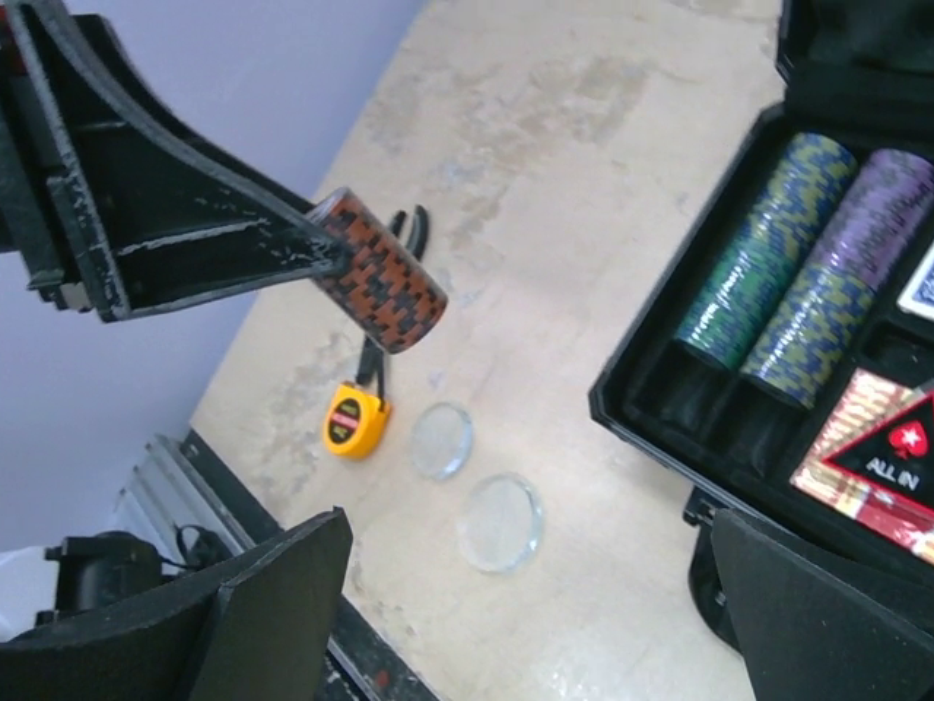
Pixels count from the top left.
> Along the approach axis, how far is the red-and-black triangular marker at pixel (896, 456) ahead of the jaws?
The red-and-black triangular marker at pixel (896, 456): 91 millimeters.
